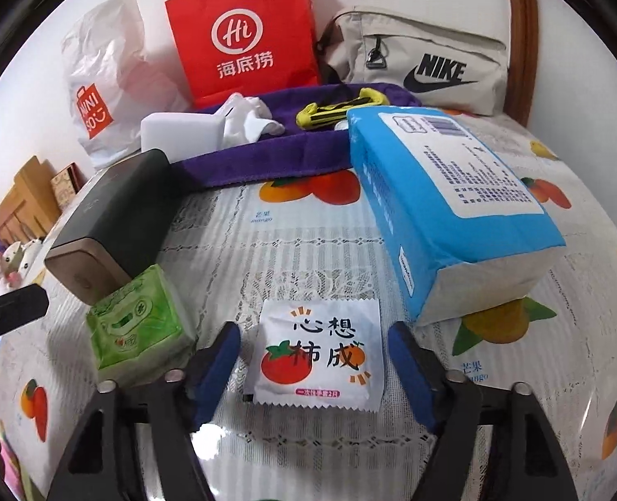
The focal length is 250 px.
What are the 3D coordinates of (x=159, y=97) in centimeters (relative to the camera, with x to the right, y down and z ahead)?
(-26.3, -27.2, 32.6)

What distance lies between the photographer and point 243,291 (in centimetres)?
14.7

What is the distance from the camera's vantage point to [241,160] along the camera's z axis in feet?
0.658

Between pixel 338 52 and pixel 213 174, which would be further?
pixel 338 52

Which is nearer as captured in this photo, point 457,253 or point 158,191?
point 457,253

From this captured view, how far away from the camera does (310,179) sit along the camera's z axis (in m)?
0.211

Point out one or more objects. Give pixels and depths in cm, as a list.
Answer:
- flat white sachet (319, 356): 11.3 cm

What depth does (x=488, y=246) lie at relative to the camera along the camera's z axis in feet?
0.256

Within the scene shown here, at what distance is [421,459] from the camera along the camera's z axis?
0.241 feet

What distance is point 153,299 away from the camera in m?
0.119

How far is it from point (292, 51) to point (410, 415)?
453mm

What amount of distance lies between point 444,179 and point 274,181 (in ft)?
0.489

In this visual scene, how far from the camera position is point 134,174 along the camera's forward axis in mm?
153

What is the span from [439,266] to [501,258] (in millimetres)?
29

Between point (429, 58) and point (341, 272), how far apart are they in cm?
38.8

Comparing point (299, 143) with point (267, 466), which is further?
point (299, 143)

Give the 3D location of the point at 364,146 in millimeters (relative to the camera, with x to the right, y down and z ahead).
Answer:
(36, -68, 151)

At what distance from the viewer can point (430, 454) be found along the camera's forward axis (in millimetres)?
74
